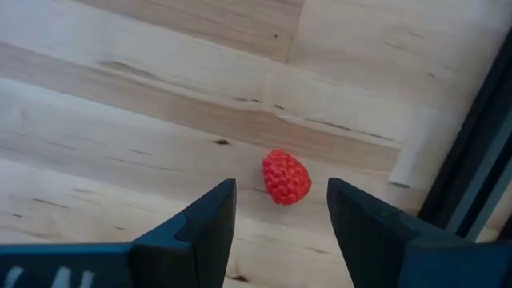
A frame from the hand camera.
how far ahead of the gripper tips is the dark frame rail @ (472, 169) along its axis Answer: about 1.1 in
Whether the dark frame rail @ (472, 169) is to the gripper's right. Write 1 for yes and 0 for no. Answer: 1
